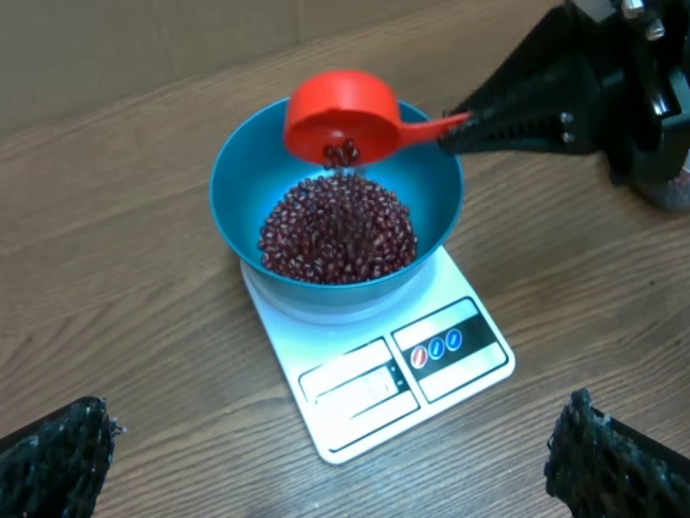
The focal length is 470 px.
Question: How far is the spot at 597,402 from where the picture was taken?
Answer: 32.8 cm

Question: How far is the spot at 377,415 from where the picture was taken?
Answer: 31.1 cm

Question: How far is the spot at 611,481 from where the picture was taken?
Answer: 8.0 cm

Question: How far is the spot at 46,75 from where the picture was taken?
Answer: 46.1 cm

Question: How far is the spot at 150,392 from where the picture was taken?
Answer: 33.9 cm

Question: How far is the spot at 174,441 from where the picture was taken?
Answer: 32.0 cm

